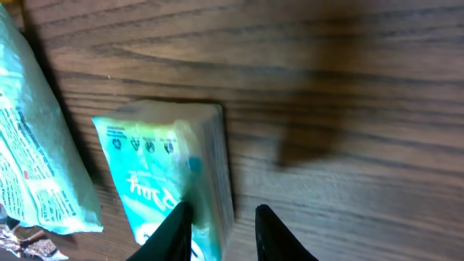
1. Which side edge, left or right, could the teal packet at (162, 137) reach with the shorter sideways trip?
left
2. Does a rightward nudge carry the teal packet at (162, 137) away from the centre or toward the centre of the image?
toward the centre
